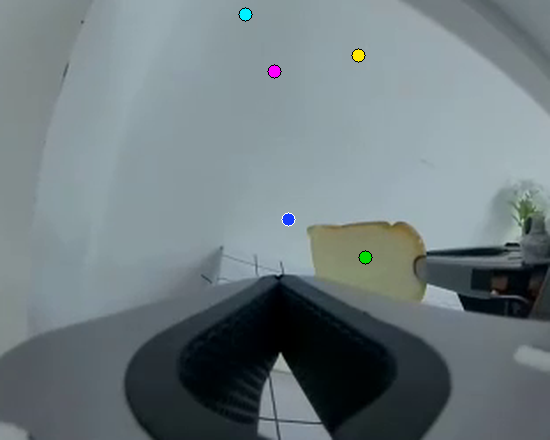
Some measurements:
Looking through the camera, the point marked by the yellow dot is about 41.0 centimetres away.
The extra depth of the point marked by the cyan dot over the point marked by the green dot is 6.7 centimetres.
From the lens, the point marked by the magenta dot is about 40.5 centimetres away.
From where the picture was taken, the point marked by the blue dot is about 50.8 centimetres away.
